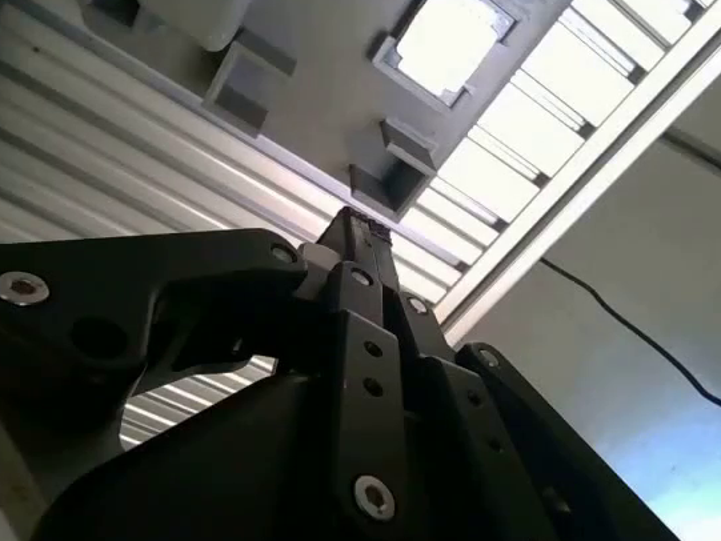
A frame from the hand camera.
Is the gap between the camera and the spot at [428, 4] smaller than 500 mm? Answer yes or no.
Yes.
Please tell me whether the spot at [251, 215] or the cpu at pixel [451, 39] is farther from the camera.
The spot at [251, 215].
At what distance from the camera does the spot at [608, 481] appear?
90 mm.
